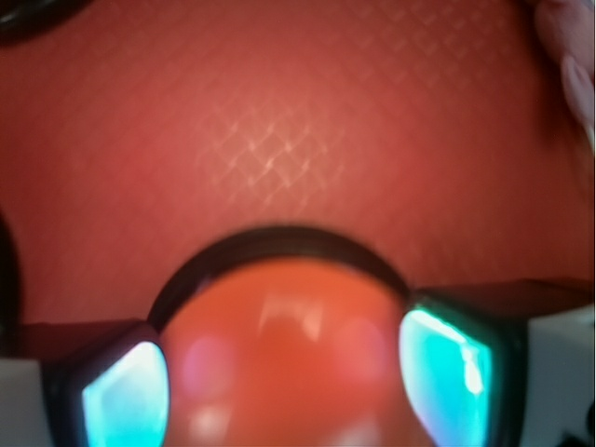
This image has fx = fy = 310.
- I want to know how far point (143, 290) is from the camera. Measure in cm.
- It's roughly 10.2 cm from the lens.
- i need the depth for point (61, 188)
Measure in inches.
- Point (61, 188) sits about 4.0 in away.
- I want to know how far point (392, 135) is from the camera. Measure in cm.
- 10.5 cm from the camera.
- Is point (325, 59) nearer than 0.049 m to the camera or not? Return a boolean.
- false
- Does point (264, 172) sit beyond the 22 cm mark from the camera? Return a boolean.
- false
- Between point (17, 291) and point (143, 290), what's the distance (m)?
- I'd say 0.044 m.
